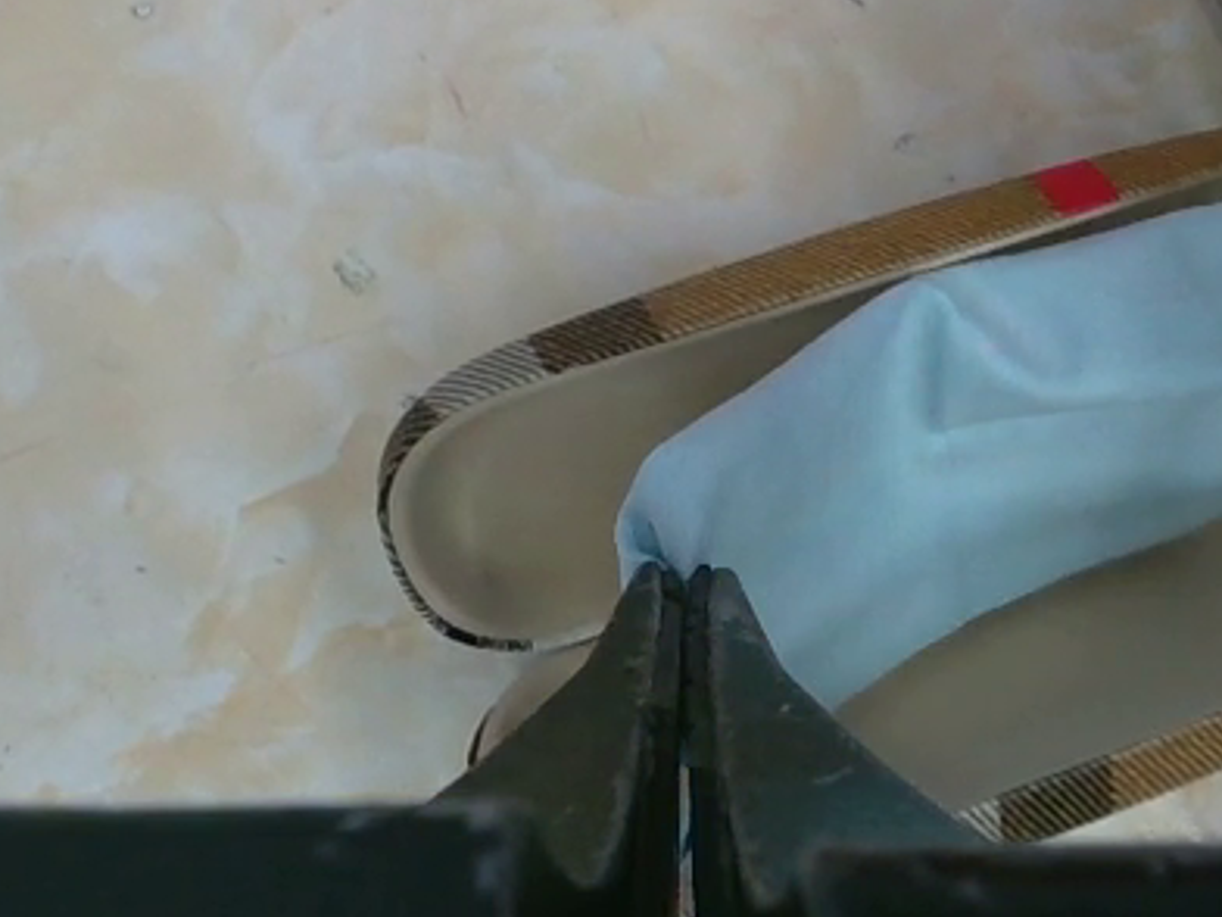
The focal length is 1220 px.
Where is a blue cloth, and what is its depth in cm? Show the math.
Position in the image: (1024, 419)
Edges: (959, 268), (1075, 571)
Apparent size = √((1075 − 959)² + (571 − 268)²) = 324 px
Real size ≈ 4.6 cm
Depth = focal length × real size ÷ apparent size = 1220 × 4.6 ÷ 324 = 17.3 cm
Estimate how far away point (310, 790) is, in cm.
20.2
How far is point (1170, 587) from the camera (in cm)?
18.1
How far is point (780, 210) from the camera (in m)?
0.22
